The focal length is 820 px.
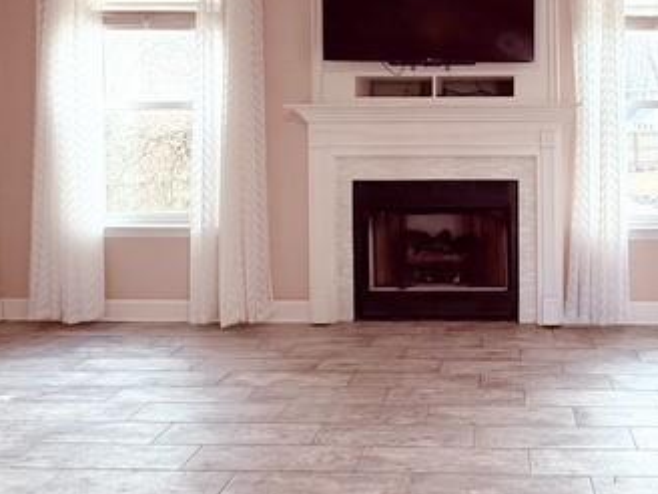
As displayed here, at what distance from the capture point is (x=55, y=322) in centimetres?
554

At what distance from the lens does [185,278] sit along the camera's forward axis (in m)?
5.51

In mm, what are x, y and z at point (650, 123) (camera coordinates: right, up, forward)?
(2052, 782, 5031)

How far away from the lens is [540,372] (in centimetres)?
411

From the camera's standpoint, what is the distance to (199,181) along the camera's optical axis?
17.1 feet

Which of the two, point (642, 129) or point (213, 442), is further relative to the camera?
point (642, 129)

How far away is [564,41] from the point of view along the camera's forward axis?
16.2 feet

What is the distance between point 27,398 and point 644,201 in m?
3.70

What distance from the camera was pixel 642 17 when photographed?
4.89 m

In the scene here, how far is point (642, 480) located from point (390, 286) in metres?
2.71

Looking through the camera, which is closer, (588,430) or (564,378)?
(588,430)

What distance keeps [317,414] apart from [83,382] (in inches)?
51.2

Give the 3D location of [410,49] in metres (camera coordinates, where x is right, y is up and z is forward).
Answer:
(0.50, 1.22, 4.97)

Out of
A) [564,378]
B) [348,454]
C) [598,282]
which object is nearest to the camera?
[348,454]

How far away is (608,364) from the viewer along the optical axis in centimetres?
421

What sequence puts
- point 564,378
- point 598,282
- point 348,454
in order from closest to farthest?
1. point 348,454
2. point 564,378
3. point 598,282

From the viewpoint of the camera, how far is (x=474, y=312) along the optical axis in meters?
5.20

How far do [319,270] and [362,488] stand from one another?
2.51 metres

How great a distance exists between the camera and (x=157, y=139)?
5500mm

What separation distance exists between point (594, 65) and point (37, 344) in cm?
369

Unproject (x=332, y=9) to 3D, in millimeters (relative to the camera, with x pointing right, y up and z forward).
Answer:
(19, 1474, 5016)

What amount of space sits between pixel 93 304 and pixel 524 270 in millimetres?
2749

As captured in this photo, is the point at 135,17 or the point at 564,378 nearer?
the point at 564,378
